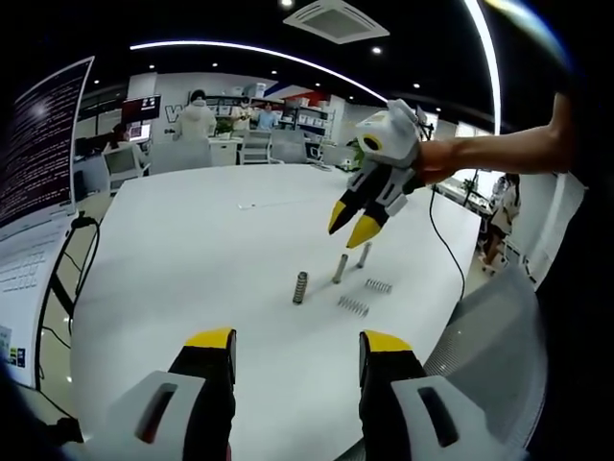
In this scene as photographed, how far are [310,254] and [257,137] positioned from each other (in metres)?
3.00

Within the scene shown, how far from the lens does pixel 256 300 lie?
11.78 inches

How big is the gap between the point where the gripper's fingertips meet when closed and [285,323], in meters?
0.17

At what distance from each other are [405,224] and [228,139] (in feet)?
10.37

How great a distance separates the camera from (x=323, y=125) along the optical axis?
6.04 m

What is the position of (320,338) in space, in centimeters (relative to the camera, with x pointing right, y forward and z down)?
(2.6, 25.6, 13.6)

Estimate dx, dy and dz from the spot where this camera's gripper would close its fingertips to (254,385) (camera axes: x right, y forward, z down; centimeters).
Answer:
(-5.7, 6.8, 10.8)

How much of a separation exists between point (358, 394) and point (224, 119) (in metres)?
5.99

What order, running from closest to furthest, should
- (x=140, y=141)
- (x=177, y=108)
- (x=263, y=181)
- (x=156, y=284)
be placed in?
(x=156, y=284) < (x=263, y=181) < (x=140, y=141) < (x=177, y=108)

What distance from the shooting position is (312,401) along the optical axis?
175 millimetres

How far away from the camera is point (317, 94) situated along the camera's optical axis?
5.44 m

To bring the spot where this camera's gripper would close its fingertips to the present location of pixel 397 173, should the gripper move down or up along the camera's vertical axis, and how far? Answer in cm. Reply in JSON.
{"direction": "up", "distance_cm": 14.5}

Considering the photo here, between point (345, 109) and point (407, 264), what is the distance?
769.1 cm

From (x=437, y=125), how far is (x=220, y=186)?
20.671ft

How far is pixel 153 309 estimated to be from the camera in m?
0.23

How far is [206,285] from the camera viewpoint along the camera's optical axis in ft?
1.00

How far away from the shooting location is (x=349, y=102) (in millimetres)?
6077

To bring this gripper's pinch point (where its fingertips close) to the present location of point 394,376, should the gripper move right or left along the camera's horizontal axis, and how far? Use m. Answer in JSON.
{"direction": "right", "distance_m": 0.033}

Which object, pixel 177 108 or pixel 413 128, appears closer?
pixel 413 128

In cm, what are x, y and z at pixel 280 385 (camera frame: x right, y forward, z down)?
(-2.5, 18.9, 16.8)

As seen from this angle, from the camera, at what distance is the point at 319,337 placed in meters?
0.26

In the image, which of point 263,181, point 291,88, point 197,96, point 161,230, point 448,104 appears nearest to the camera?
point 161,230

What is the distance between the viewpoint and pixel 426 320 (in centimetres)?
29.9

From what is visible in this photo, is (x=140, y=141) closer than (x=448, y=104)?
Yes

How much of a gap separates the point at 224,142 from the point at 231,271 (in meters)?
2.87

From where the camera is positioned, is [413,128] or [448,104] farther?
[448,104]

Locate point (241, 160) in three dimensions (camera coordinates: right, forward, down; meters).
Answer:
(-0.940, 2.878, -1.221)
